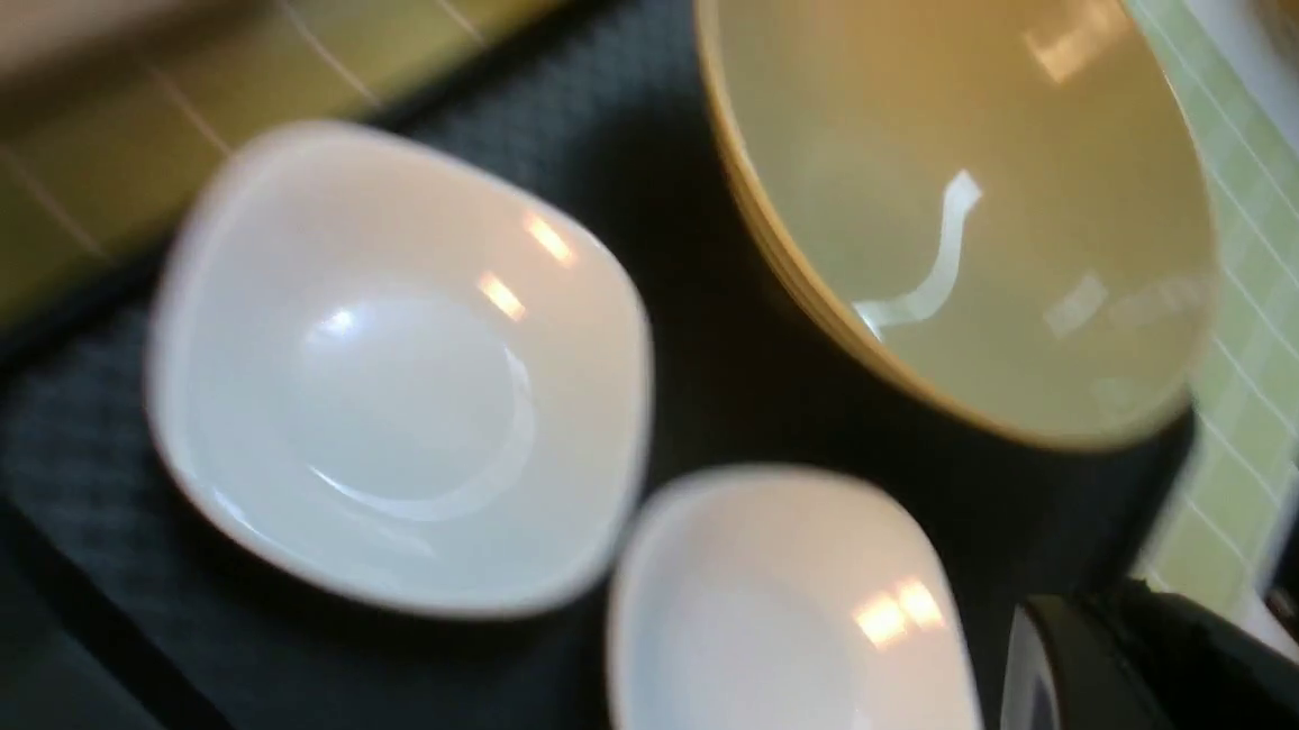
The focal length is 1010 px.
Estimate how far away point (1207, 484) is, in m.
0.487
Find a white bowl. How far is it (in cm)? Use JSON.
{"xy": [397, 372], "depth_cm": 30.5}
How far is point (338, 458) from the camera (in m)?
0.289
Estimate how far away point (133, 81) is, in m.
0.294
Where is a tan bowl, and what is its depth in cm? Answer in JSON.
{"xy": [961, 161], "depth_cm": 44.4}
